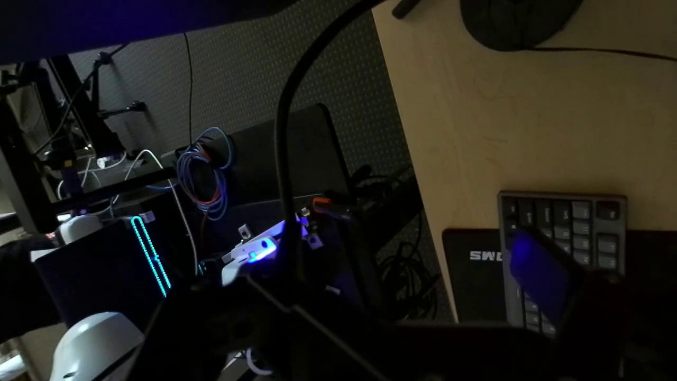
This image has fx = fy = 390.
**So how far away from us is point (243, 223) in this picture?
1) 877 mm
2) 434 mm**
1)

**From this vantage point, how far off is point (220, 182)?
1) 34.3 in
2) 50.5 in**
1)

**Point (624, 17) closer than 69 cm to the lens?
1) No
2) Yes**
2)

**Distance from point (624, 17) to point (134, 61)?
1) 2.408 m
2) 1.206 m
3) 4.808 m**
1)

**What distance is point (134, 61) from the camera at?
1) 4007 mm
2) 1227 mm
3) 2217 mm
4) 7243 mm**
3)

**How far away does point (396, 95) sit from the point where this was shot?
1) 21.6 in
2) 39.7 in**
1)

